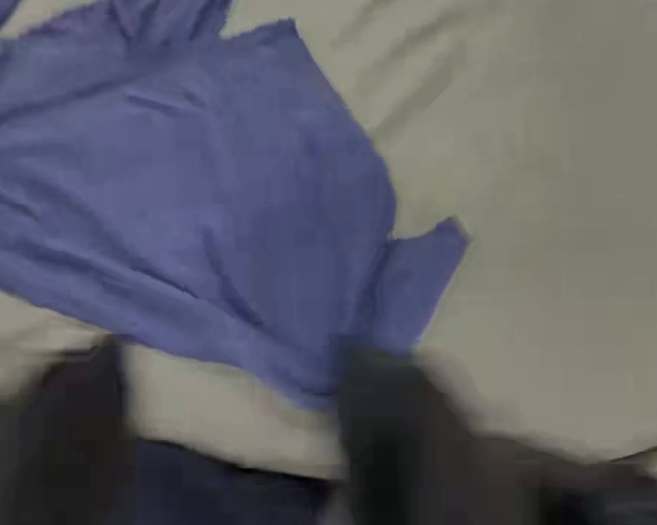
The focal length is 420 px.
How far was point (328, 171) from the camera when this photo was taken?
30.0cm

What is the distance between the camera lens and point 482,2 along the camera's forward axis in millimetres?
388

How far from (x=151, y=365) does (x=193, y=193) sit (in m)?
0.124

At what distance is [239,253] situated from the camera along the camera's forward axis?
0.898ft

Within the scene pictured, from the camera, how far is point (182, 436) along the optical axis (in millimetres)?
242

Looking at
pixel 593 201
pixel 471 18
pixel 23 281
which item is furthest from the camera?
pixel 471 18

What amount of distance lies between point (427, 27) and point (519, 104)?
12.0 cm

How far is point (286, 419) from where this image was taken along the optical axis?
9.86 inches

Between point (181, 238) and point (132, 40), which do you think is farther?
point (132, 40)

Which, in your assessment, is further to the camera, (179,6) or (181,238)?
(179,6)

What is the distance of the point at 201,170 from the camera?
0.957 ft

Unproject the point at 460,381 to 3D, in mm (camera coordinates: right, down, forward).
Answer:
(86, 78, 264)

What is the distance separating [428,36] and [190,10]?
0.244 metres

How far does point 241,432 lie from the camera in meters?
0.246

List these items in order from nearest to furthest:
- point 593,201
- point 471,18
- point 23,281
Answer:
point 23,281, point 593,201, point 471,18

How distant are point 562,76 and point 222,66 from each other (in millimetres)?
333

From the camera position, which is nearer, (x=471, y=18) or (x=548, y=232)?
(x=548, y=232)

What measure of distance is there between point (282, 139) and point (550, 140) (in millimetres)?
232

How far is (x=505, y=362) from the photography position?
0.268 meters

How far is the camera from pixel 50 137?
11.51 inches

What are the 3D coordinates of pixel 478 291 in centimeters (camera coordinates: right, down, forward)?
(10.3, 2.3, 28.4)

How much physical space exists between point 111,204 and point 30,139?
0.382 ft

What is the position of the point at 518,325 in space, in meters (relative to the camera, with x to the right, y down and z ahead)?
(0.130, 0.048, 0.276)
